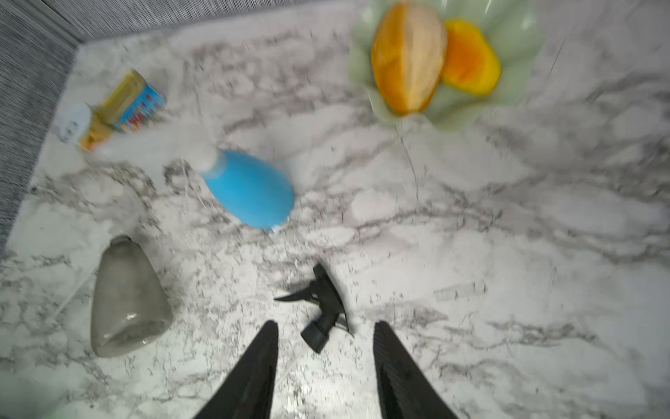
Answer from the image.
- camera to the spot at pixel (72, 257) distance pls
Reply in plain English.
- The spot at pixel (72, 257) sits about 0.424 m away.
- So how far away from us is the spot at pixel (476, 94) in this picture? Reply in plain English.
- I'd say 0.305 m.
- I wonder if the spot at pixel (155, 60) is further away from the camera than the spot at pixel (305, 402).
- yes
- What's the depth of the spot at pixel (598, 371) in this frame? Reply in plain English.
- Depth: 0.242 m.
